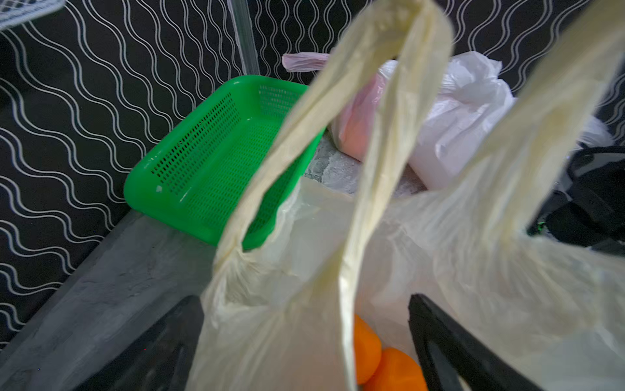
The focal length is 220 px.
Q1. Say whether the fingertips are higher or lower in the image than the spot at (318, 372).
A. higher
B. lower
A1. A

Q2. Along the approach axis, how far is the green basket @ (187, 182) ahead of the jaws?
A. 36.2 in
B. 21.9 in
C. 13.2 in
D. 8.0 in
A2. C

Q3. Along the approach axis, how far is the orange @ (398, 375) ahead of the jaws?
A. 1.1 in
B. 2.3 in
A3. B

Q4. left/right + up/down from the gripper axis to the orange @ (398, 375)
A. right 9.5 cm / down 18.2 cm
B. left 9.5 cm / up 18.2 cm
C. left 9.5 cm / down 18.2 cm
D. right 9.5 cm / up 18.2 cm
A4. A

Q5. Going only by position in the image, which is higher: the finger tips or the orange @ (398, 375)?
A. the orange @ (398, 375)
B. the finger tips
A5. B

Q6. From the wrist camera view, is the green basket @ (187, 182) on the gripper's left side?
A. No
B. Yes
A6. B

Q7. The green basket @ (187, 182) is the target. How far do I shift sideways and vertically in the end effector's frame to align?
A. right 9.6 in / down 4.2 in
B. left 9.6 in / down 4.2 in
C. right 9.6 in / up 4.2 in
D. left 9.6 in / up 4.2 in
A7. B

